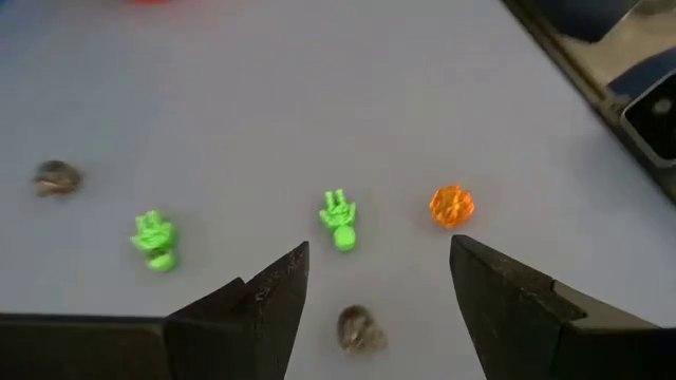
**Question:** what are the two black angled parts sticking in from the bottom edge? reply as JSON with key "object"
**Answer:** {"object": "gripper fingers"}

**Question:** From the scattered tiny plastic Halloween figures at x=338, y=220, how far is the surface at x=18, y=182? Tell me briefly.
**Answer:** 20.4cm

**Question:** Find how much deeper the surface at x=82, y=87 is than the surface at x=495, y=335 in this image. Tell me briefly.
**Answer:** My estimate is 17.2cm.

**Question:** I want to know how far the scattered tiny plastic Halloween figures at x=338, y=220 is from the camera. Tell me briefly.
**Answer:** About 18.9cm.

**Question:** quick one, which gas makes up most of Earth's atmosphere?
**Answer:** Nitrogen

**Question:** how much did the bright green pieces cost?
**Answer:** I can't tell their price from a photo.

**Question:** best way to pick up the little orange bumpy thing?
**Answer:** Pinch it gently from both sides

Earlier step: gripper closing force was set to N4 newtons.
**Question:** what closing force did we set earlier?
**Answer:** N4 newtons

